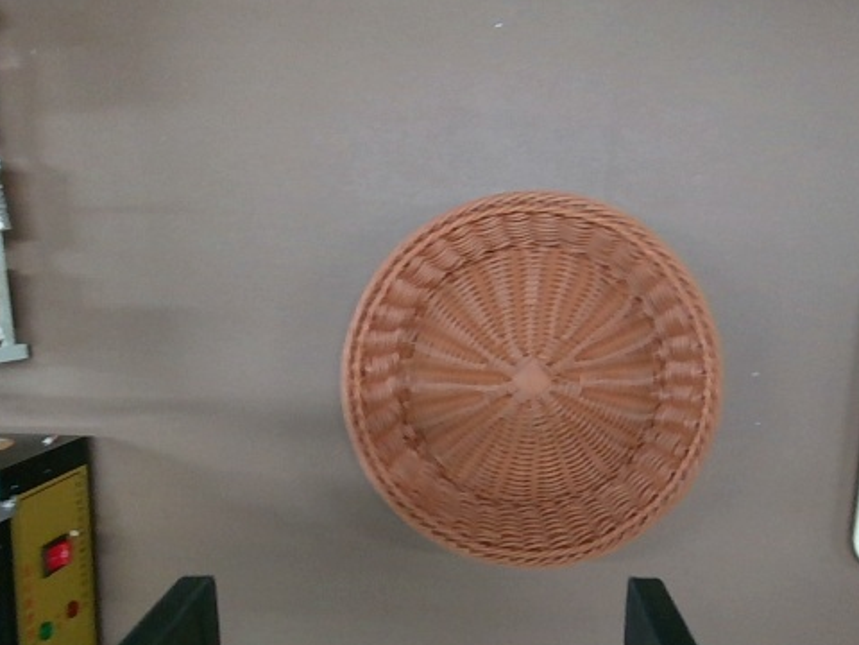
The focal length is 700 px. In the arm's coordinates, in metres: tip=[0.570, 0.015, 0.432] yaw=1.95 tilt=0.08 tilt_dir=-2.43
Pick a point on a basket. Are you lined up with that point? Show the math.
Basket: pixel (532, 355)
Where the gripper would land: (474, 381)
Offset right in the image ≈ 0.048 m
Offset up in the image ≈ 0.021 m
Image right, in the arm's axes = (cos(yaw), sin(yaw)) = (cos(1.95), sin(1.95)) = (-0.370, 0.929)
Image up, in the arm's axes = (-sin(yaw), cos(yaw)) = (-0.929, -0.370)
Move = offset right × image right + offset up × image up = 0.048 × (-0.370, 0.929) + 0.021 × (-0.929, -0.370) = (-0.037, 0.037) m
New position = tip + move = (0.570, 0.015) + (-0.037, 0.037) = (0.533, 0.052) m
Length of the move = √((-0.037)² + 0.037²) = 0.052 m
Lined up (within 0.02 m)? 0.052 ≥ 0.02, so no
